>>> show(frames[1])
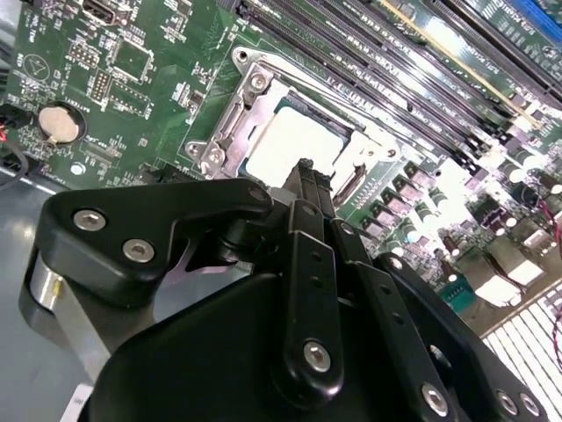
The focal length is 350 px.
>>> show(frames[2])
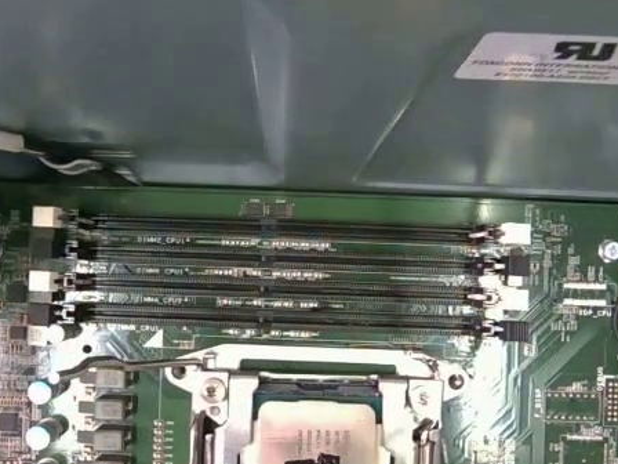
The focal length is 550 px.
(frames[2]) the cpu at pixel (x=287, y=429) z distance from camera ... 174 mm
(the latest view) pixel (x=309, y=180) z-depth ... 178 mm
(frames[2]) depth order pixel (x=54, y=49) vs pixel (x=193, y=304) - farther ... pixel (x=193, y=304)
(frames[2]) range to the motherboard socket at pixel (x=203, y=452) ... 177 mm
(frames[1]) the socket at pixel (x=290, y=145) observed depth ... 182 mm
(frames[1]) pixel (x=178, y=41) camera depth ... 164 mm
